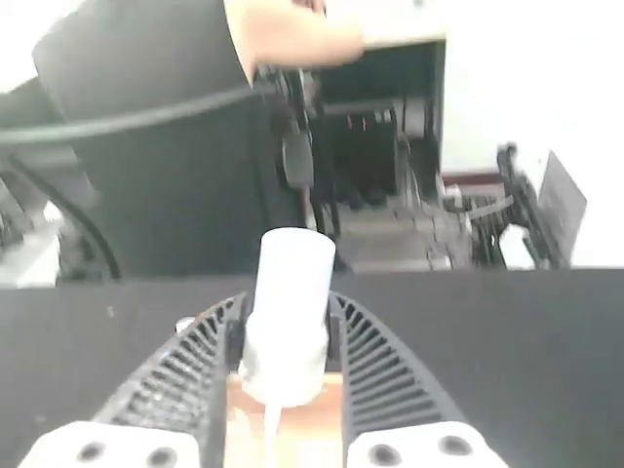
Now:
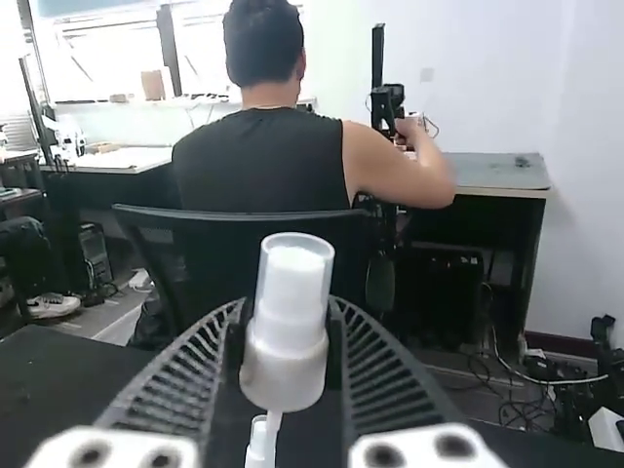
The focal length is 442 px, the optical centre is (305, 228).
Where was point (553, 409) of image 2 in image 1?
[470, 239]
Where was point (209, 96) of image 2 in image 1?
out of view
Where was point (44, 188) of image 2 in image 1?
out of view
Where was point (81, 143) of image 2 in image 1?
out of view
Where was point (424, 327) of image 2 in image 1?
[351, 189]
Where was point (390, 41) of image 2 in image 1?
out of view
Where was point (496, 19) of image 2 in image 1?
out of view
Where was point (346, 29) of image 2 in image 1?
out of view
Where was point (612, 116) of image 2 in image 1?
out of view
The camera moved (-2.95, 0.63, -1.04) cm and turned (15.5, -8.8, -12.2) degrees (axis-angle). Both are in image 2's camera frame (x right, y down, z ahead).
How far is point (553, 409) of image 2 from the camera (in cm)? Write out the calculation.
In image 1: (470, 239)
Lens distortion: small
With the camera's turn undone = (470, 239) rotated by (-15.5, 8.8, 12.2) degrees = (544, 416)
Disparity in x = 544 − 553 = -9 px, too small to triangulate
Estimated depth ≈ 136.1 cm
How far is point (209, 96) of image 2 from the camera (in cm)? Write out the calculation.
In image 1: out of view, so can't triangulate
Estimated depth ≈ 202.1 cm
